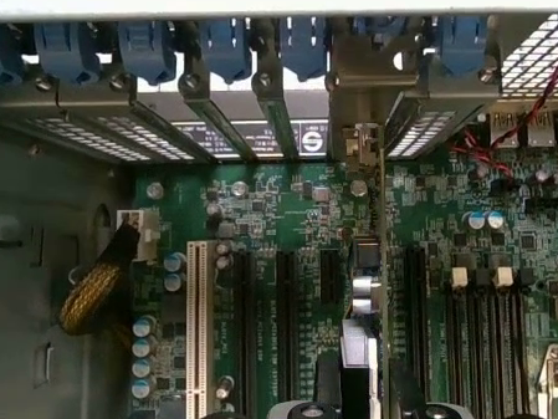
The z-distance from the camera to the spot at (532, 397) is 22.5cm.
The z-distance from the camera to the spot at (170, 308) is 24.0cm.
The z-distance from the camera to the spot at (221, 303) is 24.0cm.
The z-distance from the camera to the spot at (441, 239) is 23.5cm.
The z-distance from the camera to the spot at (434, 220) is 23.6cm.
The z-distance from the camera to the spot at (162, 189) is 24.8cm.
